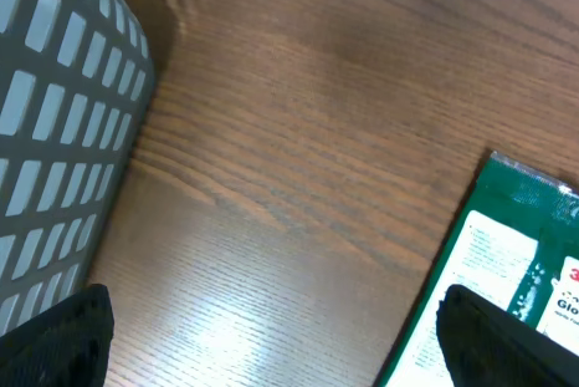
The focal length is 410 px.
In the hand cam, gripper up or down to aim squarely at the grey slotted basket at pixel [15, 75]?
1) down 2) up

2)

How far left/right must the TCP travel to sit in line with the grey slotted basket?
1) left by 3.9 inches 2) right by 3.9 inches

1)

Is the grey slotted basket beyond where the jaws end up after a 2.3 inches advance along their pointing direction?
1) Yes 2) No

1)

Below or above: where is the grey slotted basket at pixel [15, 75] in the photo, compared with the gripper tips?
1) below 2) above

2)

